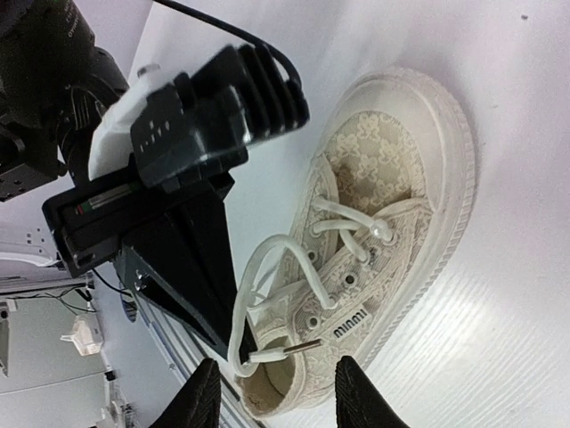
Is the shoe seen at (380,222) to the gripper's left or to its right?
Going by the photo, right.
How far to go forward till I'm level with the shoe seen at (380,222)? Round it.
Approximately 7 cm.
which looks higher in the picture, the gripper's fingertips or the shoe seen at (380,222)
In the picture, the shoe seen at (380,222) appears higher than the gripper's fingertips.
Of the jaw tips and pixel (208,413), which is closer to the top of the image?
The jaw tips are closer to the top edge than pixel (208,413).
